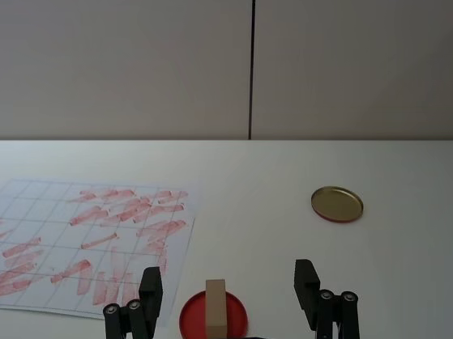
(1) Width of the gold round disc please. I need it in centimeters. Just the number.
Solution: 7.1
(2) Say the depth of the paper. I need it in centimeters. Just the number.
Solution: 38.7
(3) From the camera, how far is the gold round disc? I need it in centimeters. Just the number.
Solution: 44.1
